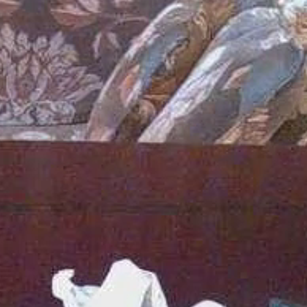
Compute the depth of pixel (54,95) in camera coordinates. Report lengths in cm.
approx. 123.7 centimetres

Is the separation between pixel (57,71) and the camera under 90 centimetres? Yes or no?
no

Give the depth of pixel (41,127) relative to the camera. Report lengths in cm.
approx. 122.5 centimetres

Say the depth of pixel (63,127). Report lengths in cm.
approx. 123.1 centimetres

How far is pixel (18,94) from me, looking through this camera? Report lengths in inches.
approx. 48.1 inches

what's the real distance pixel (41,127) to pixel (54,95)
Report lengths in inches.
approx. 2.7 inches

